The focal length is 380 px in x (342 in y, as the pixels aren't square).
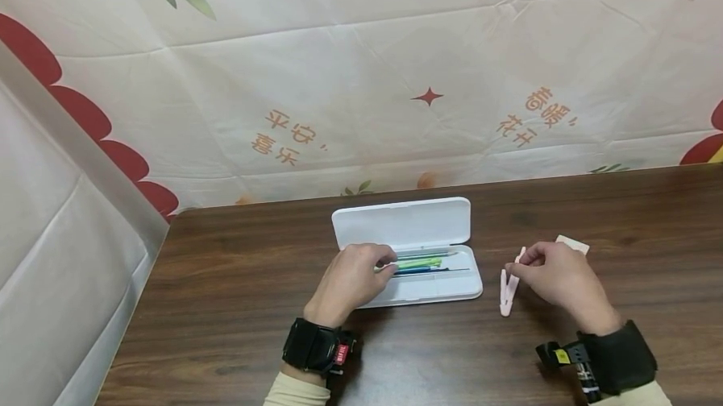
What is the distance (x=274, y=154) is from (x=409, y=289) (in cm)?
30.8

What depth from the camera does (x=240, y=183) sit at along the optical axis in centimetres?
68.1

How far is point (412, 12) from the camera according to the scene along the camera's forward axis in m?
0.427

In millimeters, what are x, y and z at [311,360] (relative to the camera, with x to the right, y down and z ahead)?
(-52, 184, 415)

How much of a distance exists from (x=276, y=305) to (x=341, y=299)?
17.4 centimetres

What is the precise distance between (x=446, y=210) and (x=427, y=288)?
0.419 feet

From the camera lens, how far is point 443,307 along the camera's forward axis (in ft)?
1.785

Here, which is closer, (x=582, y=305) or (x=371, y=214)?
(x=582, y=305)

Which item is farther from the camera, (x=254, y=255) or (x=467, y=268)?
(x=254, y=255)

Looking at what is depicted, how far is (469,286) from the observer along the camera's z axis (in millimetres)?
544

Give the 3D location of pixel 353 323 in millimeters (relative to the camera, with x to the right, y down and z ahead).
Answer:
(-11, 188, 547)

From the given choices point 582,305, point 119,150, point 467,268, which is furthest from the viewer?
point 119,150

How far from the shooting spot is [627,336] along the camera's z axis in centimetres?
36.6

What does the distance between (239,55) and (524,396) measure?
56.4cm

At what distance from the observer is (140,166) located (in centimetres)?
65.2

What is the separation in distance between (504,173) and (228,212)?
0.519 metres

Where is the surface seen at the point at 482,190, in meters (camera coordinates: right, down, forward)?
(0.216, -0.024, 0.682)

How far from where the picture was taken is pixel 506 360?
0.484 m

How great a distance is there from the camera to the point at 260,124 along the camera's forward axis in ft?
1.817

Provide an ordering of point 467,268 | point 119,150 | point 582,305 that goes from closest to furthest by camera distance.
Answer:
1. point 582,305
2. point 467,268
3. point 119,150

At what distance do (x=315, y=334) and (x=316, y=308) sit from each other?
0.112 ft

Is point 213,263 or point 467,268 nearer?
point 467,268

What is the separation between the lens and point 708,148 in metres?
0.628
